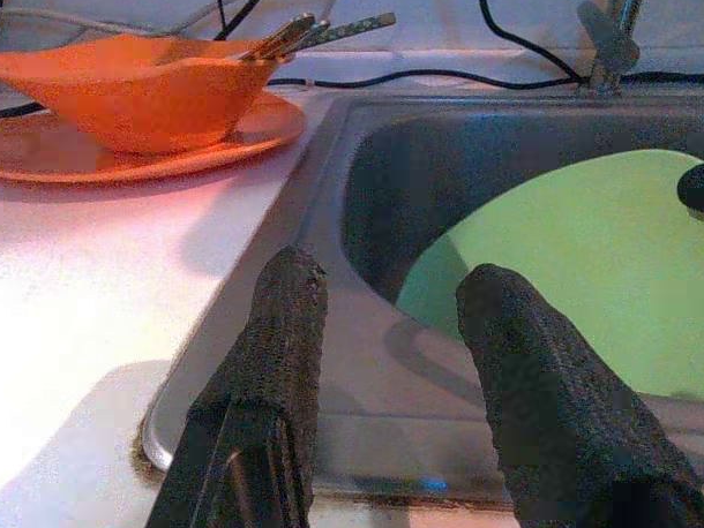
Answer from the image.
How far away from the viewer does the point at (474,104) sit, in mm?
roughly 412 mm
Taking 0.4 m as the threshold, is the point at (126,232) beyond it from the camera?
no
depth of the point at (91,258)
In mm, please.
roughly 196 mm
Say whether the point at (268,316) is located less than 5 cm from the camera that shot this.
no
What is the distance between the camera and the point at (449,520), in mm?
roughly 99 mm
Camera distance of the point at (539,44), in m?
roughly 0.458 m
